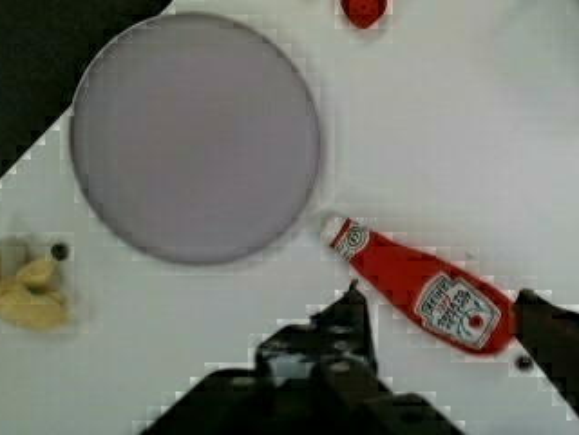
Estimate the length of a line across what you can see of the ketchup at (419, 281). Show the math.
Real size ≈ 6.2 cm
Opposite edges: (403, 313), (433, 255)
Size in the image = √((433 - 403)² + (313 - 255)²) = 65 px
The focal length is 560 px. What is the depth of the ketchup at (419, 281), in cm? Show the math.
Distance = focal length × real size / size in the image = 560 × 6.2 / 65 = 53.4 cm
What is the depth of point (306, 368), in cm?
11.1
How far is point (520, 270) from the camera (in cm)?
56.2
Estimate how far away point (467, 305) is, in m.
0.53
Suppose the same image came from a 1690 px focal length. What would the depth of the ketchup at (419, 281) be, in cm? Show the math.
Distance = focal length × real size / size in the image = 1690 × 6.2 / 65 = 161.2 cm
